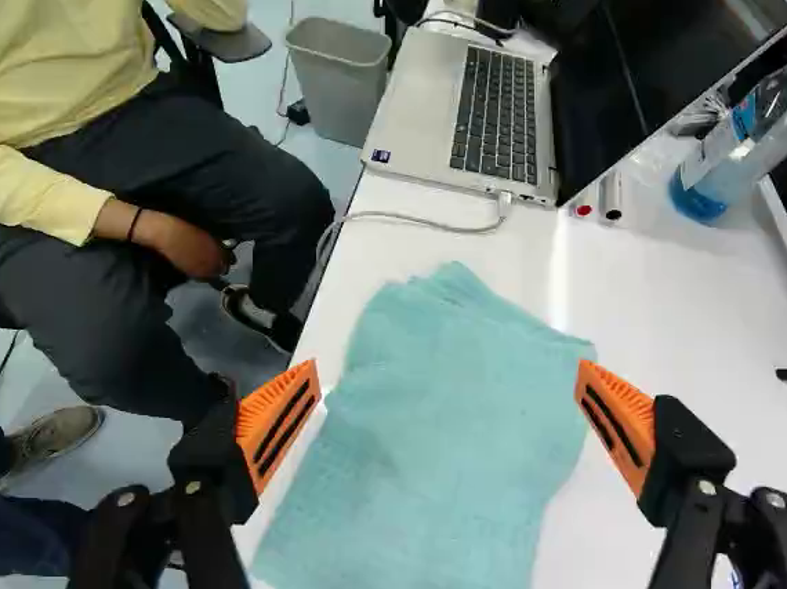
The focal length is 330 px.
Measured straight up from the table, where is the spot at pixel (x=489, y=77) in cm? 1.5
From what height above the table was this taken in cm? 26.2
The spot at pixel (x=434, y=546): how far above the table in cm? 2.3
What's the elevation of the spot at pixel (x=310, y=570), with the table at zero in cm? 1.9
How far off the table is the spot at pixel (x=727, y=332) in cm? 0.0
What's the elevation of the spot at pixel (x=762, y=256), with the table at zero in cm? 0.0
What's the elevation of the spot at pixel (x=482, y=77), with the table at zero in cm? 1.5
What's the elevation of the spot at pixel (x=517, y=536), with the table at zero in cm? 1.6
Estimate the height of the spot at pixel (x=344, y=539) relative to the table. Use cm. 2.2
